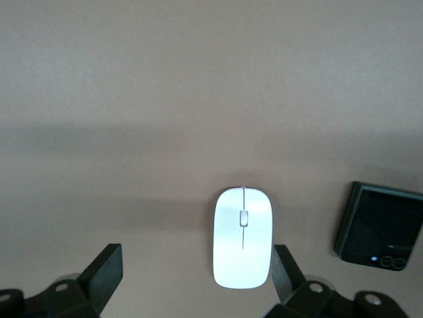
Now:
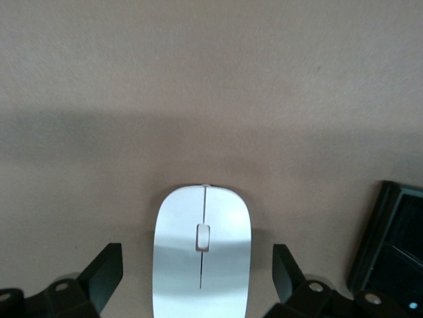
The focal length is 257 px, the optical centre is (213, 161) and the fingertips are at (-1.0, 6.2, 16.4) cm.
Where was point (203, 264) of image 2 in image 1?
[244, 234]
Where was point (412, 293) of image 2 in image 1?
[372, 251]
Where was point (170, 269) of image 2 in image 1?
[224, 236]
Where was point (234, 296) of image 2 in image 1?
[263, 254]
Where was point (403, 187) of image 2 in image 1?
[363, 185]
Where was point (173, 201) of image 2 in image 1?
[224, 198]
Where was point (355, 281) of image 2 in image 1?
[338, 244]
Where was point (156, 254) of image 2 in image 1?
[215, 228]
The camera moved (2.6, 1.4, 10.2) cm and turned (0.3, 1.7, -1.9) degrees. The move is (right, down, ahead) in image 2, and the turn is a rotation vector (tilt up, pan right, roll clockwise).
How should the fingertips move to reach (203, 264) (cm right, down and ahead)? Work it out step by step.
In image 1: (244, 234)
Lens distortion: small
Corrected for the turn = (244, 234) rotated by (-0.3, -1.7, 1.9) degrees = (234, 236)
Disparity in x = 234 - 203 = 31 px
Pixels from centre = 234 - 213 = 21 px
Depth = (focal length * move right - pixels from centre * move ahead) / disparity = (257 * 2.6 - 21 * 10.2) / 31 = (668.2 - 214.2) / 31 = 454 / 31 = 14.6 cm
Right of the camera = (x - centre x) * depth / focal length = (203 - 213) * 14.6 / 257 = -0.6 cm
Down from the camera = (y - centre y) * depth / focal length = (264 - 161) * 14.6 / 257 = 5.9 cm
Offset = (right, down, depth) - fingertips = (-0.6, 5.9, 14.6) - (-1.0, 6.2, 16.4) = (0.4, -0.3, -1.8) cm
Is that point where the fingertips would close? yes
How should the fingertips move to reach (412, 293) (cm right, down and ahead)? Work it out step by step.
In image 1: (372, 251)
Lens distortion: small
Corrected for the turn = (372, 251) rotated by (-0.3, -1.7, 1.9) degrees = (359, 256)
Disparity in x = 359 - 412 = -53 px
Pixels from centre = 359 - 213 = 146 px
Depth = (focal length * move right - pixels from centre * move ahead) / disparity = (257 * 2.6 - 146 * 10.2) / (-53) = (668.2 - 1489.2) / (-53) = -821 / (-53) = 15.5 cm
Right of the camera = (x - centre x) * depth / focal length = (412 - 213) * 15.5 / 257 = 12.0 cm
Down from the camera = (y - centre y) * depth / focal length = (293 - 161) * 15.5 / 257 = 8.0 cm
Offset = (right, down, depth) - fingertips = (12.0, 8.0, 15.5) - (-1.0, 6.2, 16.4) = (13.0, 1.8, -0.9) cm
Is that point where the fingertips would close? no
